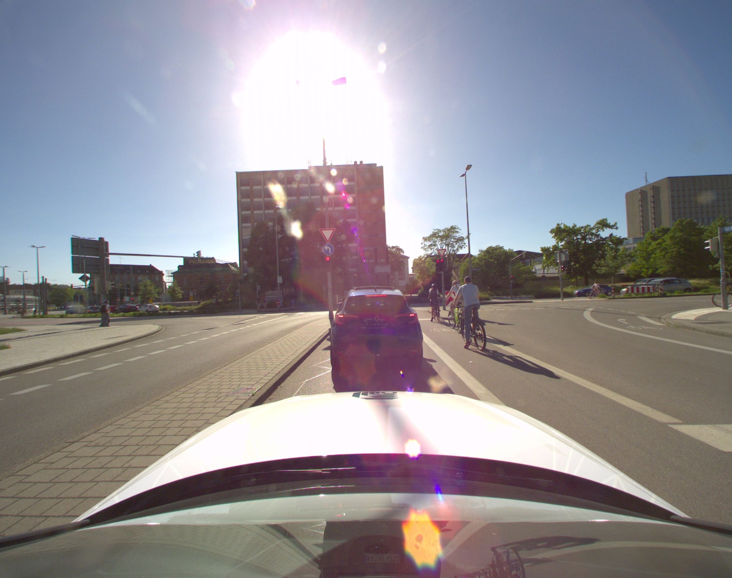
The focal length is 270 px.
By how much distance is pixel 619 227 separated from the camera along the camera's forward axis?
43149mm

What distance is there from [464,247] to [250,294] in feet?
177

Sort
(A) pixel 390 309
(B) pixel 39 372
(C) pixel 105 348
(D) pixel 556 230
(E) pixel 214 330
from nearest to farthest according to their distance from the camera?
1. (A) pixel 390 309
2. (B) pixel 39 372
3. (C) pixel 105 348
4. (E) pixel 214 330
5. (D) pixel 556 230

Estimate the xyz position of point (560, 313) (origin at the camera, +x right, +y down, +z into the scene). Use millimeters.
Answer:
(9366, 1298, 13580)

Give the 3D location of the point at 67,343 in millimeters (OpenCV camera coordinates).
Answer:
(-12255, 2231, 11059)

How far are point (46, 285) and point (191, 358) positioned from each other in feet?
248

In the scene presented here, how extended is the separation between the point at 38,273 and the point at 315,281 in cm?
6020

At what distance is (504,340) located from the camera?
7.76 m

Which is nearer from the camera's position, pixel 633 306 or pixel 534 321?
pixel 534 321

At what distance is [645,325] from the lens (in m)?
9.69

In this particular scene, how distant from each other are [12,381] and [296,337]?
5845mm

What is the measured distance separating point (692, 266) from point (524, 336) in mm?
60677

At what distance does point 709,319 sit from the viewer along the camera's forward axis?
9.86 meters

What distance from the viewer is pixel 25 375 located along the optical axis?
6166 millimetres

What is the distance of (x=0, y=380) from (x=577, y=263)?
55.3m

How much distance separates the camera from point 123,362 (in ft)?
22.3

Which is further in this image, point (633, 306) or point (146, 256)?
point (146, 256)

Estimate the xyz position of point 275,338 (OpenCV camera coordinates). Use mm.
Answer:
(-2864, 1513, 8223)

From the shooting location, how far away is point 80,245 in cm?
1849

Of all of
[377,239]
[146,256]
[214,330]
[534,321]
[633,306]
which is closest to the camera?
[534,321]

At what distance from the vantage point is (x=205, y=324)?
1654 cm

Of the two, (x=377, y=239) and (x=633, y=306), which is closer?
(x=633, y=306)

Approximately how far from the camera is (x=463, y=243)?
70510 millimetres
